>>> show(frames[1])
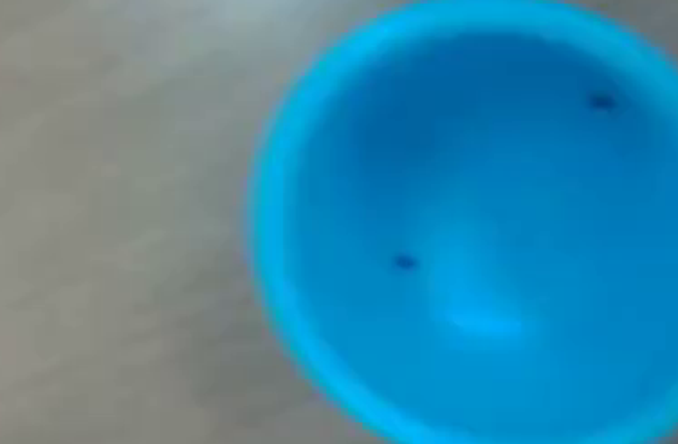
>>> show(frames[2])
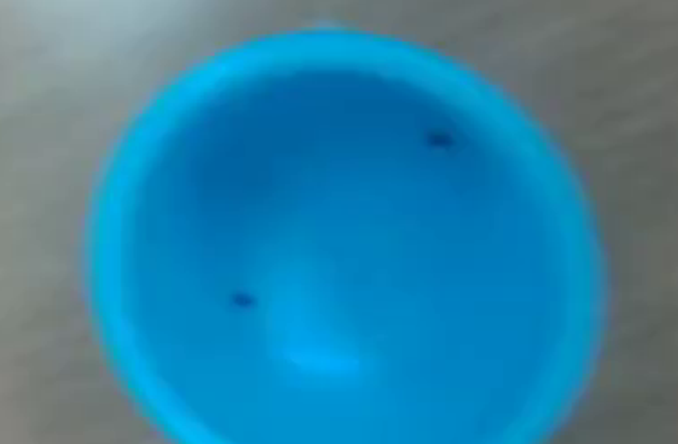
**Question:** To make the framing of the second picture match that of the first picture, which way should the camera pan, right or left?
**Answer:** left

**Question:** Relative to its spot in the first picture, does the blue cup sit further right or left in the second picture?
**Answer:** left

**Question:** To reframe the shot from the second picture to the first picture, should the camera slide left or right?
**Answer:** left

